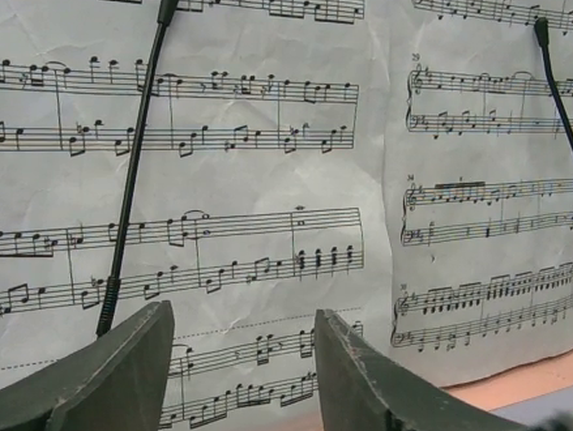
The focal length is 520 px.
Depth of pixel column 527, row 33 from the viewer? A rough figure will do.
about 27 centimetres
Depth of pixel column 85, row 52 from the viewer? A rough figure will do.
about 17 centimetres
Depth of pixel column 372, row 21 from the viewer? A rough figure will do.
about 23 centimetres
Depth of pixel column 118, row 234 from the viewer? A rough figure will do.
about 18 centimetres
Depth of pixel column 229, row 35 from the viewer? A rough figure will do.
about 20 centimetres
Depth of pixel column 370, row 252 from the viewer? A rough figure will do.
about 23 centimetres
